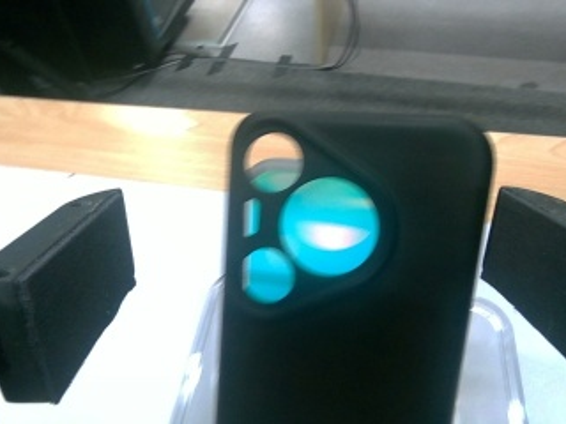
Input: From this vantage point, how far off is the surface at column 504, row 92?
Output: The camera is separated from the surface at column 504, row 92 by 1370 mm.
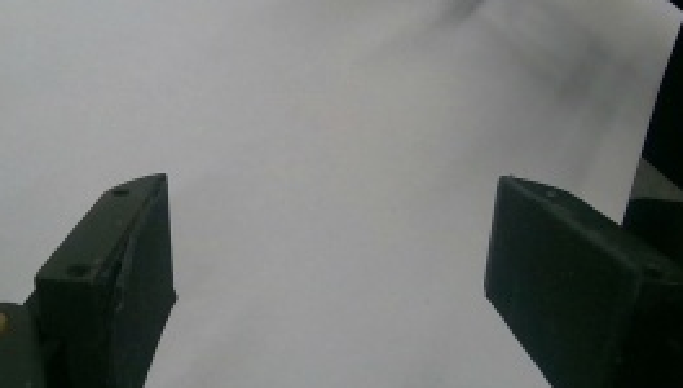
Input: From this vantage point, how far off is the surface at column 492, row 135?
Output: The camera is separated from the surface at column 492, row 135 by 305 mm.
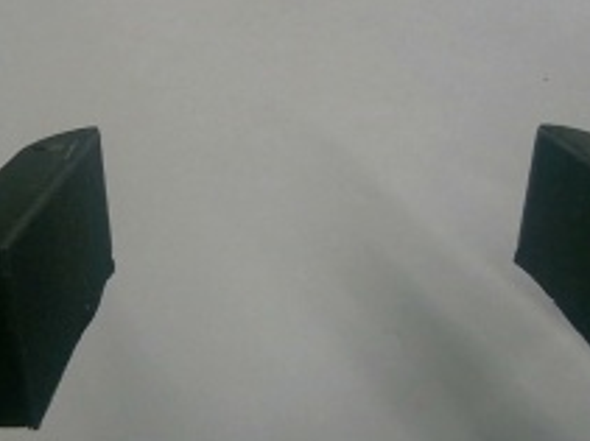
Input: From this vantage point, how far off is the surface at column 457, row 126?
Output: The camera is separated from the surface at column 457, row 126 by 177 mm.
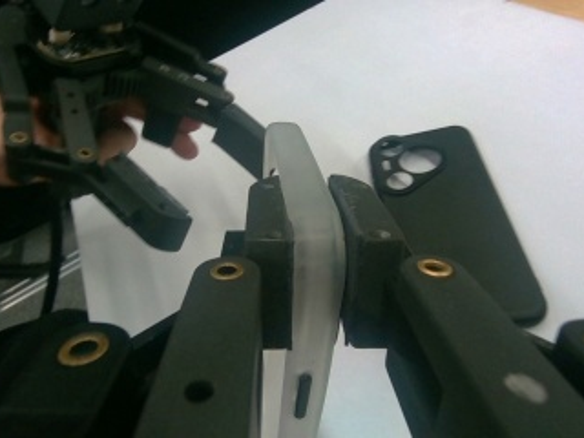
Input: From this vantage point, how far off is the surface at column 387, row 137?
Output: The camera is separated from the surface at column 387, row 137 by 320 mm.
